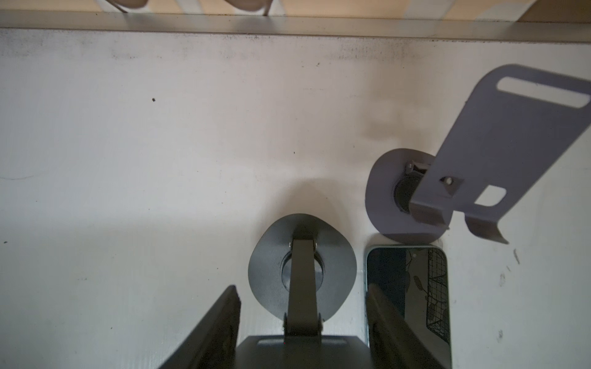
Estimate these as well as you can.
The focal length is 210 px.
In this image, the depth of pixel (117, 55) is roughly 0.211 metres.
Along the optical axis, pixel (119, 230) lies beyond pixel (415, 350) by 0.139 metres.
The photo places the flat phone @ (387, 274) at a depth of 0.185 metres.
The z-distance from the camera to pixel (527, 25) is 0.224 metres.
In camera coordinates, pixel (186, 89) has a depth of 0.207 metres.
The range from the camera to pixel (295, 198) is 0.197 metres.
